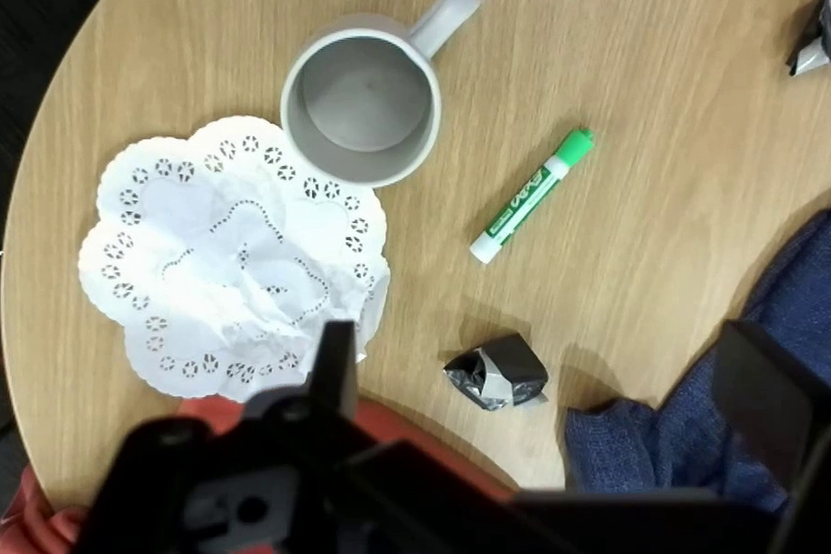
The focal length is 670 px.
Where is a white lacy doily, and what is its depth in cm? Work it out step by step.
Position in the image: (230, 258)
Edge pixels: (89, 299), (385, 218)
Apparent span = √((385 − 89)² + (299 − 218)²) = 307 px
Physical span ≈ 23.5 cm
Depth = focal length × physical span / apparent span = 670 × 23.5 / 307 = 51.3 cm
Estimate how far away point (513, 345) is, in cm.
51.4
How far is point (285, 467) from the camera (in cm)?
10.7
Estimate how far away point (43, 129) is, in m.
0.467
